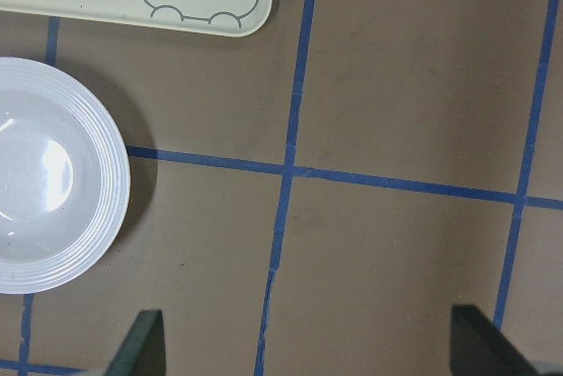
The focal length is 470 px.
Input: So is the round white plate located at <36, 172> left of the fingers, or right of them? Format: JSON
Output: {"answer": "left"}
